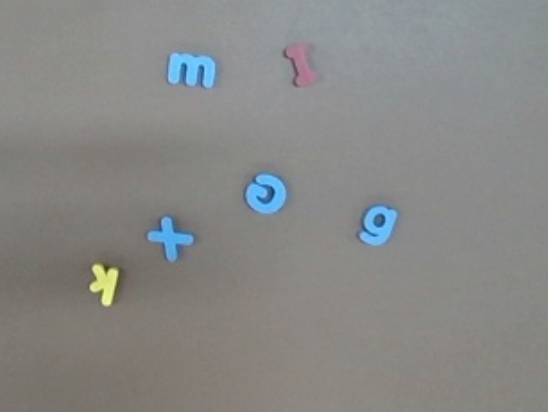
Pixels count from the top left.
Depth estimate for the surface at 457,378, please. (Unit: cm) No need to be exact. Around 62 cm.
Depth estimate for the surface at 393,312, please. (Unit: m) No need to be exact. Somewhere near 0.60 m.
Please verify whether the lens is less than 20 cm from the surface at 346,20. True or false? False.
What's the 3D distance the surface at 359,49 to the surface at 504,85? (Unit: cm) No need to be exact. They're about 12 cm apart.
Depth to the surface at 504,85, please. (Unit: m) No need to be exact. Approximately 0.57 m.
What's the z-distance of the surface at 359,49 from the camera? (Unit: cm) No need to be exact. The surface at 359,49 sits about 55 cm away.
